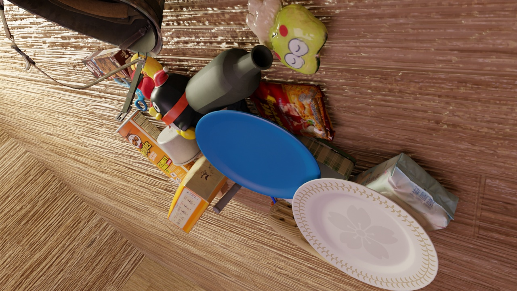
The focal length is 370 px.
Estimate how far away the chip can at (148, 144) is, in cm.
93.7
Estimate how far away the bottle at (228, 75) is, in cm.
54.3
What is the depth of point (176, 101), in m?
0.615
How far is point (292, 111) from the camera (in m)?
0.546
